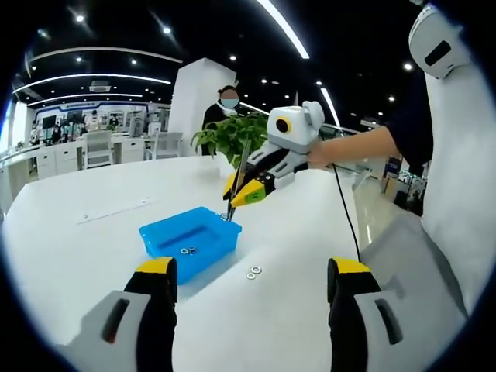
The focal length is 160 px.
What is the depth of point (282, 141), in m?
0.25
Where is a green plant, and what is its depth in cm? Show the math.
Location: (226, 136)
Edges: (210, 154), (260, 113)
Apparent size = √((260 - 210)² + (154 - 113)²) = 65 px
Physical size ≈ 30.6 cm
Depth = focal length × physical size / apparent size = 160 × 30.6 / 65 = 75.3 cm
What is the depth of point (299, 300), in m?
0.21
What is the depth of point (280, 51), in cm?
242.5
